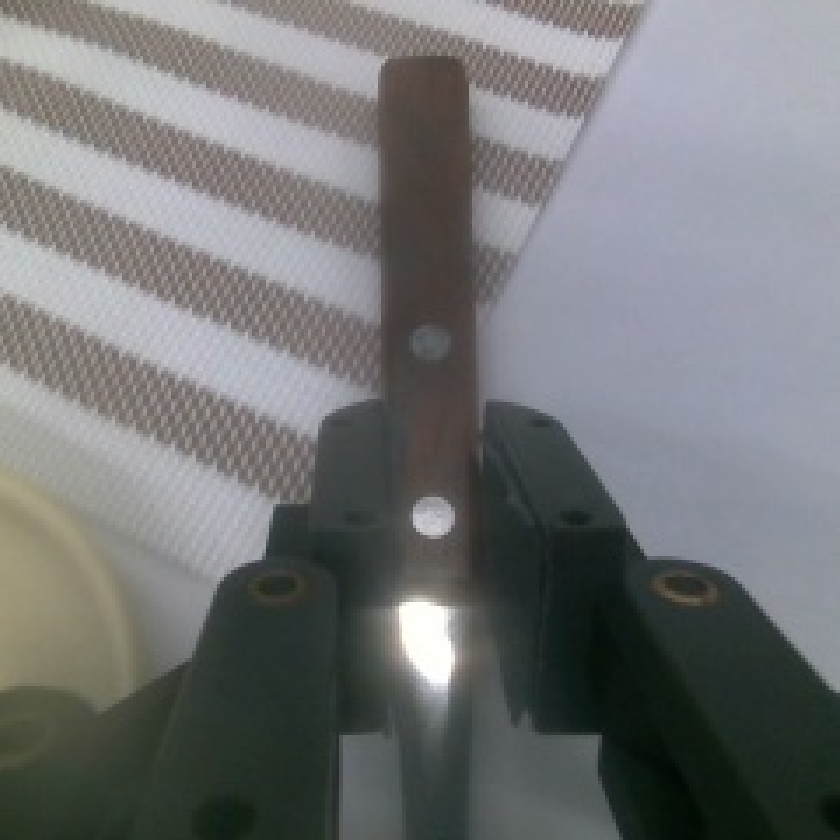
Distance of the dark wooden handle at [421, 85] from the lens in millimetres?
103 mm.
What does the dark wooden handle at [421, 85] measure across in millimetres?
11 mm.
